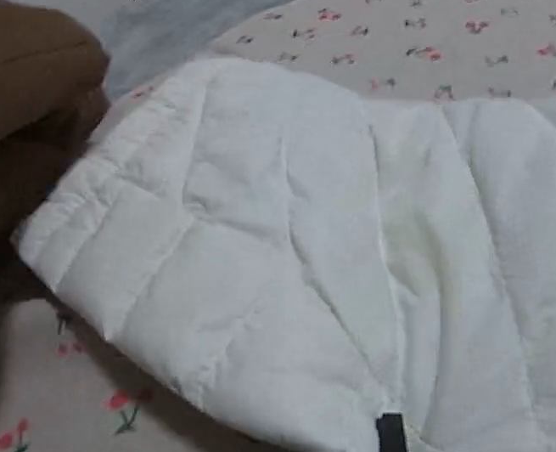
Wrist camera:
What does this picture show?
It shows a white quilted, padded item lying on a cherry-print fabric, with something brown beside it.
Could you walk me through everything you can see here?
A white, padded item with stitched quilting lines lies across a pale fabric printed with small red cherries. Something brown and soft-looking sits at the left edge, and a patch of grey shows at the top. A small black piece is visible at the bottom edge.
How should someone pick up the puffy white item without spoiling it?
Hold it gently with clean hands or grippers, so the pale fabric doesn't get marked or snagged.
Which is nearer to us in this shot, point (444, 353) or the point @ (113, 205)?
Point (444, 353) is closest.
